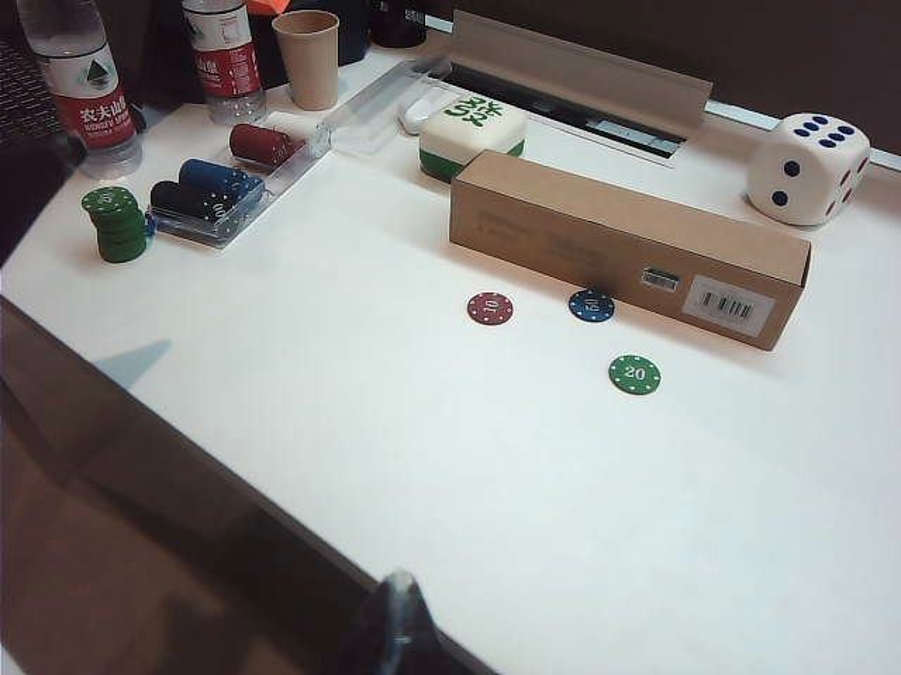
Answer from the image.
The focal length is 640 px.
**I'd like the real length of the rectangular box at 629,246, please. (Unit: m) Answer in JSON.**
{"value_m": 0.292}

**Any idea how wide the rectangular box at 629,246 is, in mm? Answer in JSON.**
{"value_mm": 90}

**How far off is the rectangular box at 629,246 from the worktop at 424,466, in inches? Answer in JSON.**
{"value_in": 9.5}

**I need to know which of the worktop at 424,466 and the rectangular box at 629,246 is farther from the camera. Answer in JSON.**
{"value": "rectangular box"}

